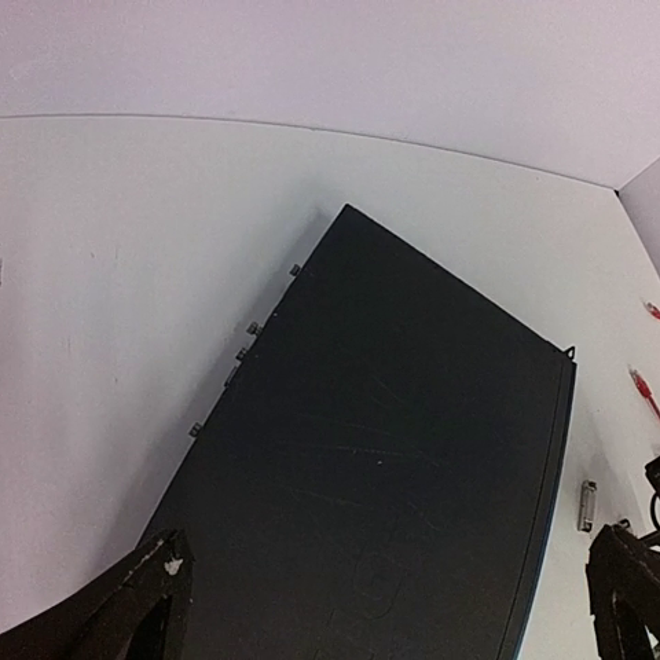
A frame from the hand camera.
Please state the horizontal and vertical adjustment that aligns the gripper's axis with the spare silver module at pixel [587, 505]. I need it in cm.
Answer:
Shift 20.9 centimetres to the right and 27.9 centimetres down.
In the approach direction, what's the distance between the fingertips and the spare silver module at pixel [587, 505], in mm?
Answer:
Still 258 millimetres.
